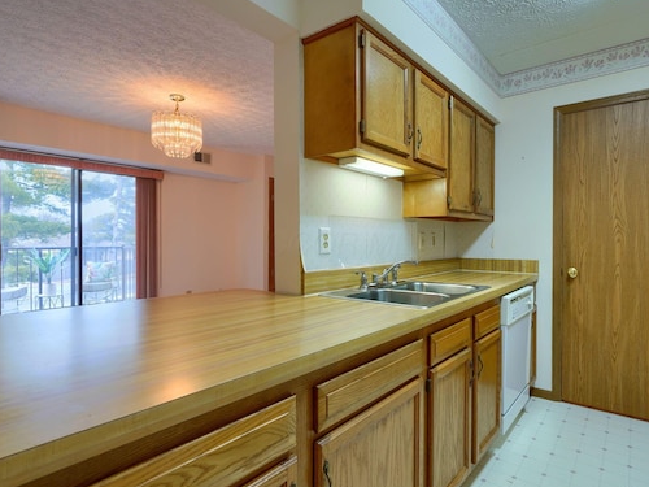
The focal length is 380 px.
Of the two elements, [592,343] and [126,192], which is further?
[126,192]

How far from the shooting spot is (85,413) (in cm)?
54

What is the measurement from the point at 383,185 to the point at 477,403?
1.21m

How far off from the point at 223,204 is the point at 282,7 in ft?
14.3

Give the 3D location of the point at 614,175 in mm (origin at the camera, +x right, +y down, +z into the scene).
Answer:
(1828, -425, 2247)

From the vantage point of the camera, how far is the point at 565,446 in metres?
1.92

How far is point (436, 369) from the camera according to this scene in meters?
1.32

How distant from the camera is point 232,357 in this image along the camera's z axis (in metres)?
0.78

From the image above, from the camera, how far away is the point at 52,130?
3.67 metres

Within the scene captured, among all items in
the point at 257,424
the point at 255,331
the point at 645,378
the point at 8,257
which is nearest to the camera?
the point at 257,424

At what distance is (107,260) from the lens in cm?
470

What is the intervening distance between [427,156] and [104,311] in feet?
5.11

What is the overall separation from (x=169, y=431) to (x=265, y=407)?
0.64 feet

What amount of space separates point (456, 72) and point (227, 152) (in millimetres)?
3756

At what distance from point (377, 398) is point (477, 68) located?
2.18 m

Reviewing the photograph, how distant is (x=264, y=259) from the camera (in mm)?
5497

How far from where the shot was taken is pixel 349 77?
1.47 meters

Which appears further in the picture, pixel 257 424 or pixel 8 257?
pixel 8 257

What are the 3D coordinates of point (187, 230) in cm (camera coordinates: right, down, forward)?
(-186, -18, 530)

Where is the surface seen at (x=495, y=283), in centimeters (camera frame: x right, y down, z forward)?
(98, 23, 208)

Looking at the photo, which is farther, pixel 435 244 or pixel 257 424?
pixel 435 244

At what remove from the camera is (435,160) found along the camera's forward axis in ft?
6.49

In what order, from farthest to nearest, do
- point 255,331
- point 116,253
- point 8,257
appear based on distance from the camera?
point 116,253, point 8,257, point 255,331
